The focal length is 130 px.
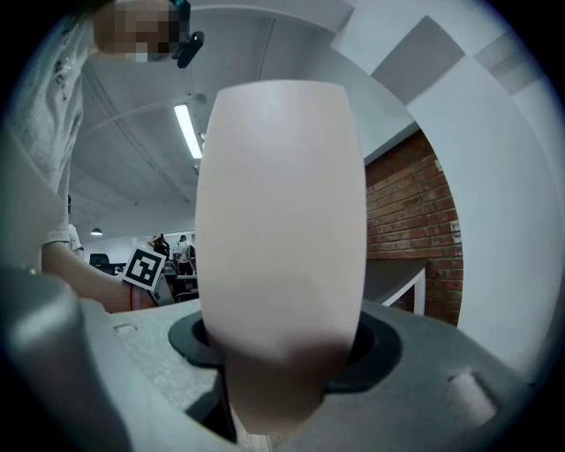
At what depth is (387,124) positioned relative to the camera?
20.47 inches

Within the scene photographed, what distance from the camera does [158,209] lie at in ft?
12.429

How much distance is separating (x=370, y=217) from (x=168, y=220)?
223.24 inches

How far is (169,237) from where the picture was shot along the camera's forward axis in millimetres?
3868

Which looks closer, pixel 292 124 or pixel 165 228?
pixel 292 124

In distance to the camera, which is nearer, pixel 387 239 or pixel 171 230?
pixel 387 239

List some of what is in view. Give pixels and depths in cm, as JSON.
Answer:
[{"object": "board", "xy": [281, 221], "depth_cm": 5.6}]

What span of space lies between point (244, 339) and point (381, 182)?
1.064m

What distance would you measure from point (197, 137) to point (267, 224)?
108.83 inches

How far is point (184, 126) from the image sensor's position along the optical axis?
4.945 feet

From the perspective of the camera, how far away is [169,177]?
3.127 meters

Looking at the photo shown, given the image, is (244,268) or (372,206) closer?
(244,268)

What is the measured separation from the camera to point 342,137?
59 mm

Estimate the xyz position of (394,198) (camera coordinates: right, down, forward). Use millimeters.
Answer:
(714, -181, 700)

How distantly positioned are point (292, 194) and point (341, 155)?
0.032 meters

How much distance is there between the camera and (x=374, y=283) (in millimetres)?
528

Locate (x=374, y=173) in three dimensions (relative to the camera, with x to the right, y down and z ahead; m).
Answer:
(0.659, -0.379, 0.808)

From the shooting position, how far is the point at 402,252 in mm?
672
